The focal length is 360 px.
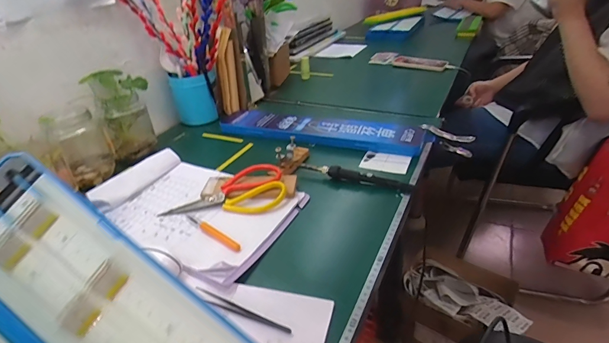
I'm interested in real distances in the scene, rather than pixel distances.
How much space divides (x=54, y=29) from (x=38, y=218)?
1.858 ft

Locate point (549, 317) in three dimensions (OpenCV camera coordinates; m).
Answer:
(0.791, 0.470, 1.171)

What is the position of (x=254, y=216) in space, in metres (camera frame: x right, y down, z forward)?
(-0.078, 0.070, 0.570)

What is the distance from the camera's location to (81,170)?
0.705m

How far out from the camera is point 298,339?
0.376 m

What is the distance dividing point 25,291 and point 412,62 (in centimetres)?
124.4

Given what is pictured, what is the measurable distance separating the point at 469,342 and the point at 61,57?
83.5 cm

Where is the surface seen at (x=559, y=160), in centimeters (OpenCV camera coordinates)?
(68.5, -2.9, 97.6)

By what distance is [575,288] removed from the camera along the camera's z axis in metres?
1.340

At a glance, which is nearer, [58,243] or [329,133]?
[58,243]

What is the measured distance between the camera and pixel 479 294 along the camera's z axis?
973 mm

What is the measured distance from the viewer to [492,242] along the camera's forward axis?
1.497 meters

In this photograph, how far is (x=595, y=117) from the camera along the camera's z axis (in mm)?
903

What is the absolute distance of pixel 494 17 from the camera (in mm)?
2224

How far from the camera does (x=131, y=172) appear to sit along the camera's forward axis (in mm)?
648

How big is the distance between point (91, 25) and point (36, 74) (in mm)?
163

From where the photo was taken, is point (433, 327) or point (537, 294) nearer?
point (433, 327)

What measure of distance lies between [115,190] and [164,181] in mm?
84

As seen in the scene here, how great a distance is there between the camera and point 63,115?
66.1cm

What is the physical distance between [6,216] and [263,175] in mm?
411

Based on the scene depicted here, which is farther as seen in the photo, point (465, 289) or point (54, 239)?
point (465, 289)

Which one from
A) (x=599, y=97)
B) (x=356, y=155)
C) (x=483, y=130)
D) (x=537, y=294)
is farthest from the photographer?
(x=537, y=294)

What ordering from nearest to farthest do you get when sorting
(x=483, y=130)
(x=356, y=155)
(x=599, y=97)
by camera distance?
(x=356, y=155) → (x=599, y=97) → (x=483, y=130)
